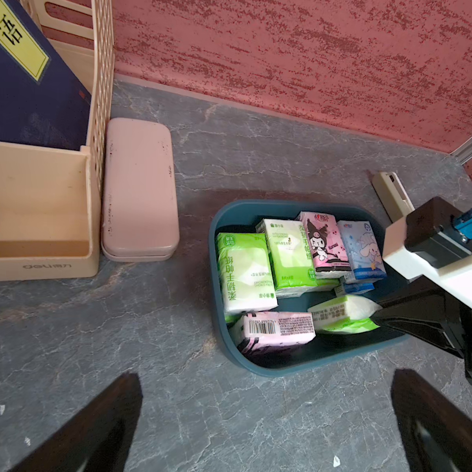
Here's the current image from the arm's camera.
Prompt: How do I reposition the tool tip sideways and up or down so it's aimed at the slim pink case at (137,187)? (Unit: centimetres)
Response: Pointing the fingers straight at the slim pink case at (137,187) calls for a shift of 13.7 centimeters to the left and 0.3 centimeters up.

Prompt: Euclidean distance, fingertips → the green packet at (342,313)? (Unit: centimetres)
Response: From the end effector fingertips to the green packet at (342,313) it is 18.1 centimeters.

Prompt: Is the slim pink case at (137,187) still farther away than 40 centimeters along the line the tool tip is pointing?
Response: No

